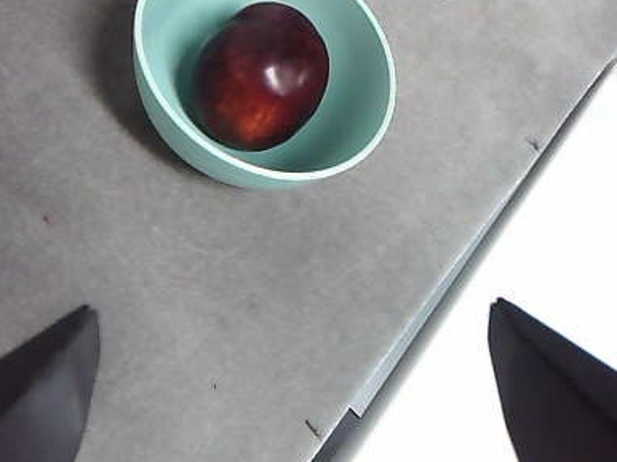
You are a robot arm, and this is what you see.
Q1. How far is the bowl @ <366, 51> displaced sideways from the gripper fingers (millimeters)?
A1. Right: 32 mm

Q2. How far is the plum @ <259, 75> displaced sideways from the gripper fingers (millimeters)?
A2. Left: 17 mm

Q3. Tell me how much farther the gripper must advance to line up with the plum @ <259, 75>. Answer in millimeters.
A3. 194 mm

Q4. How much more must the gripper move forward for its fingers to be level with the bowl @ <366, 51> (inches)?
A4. 9.2 in

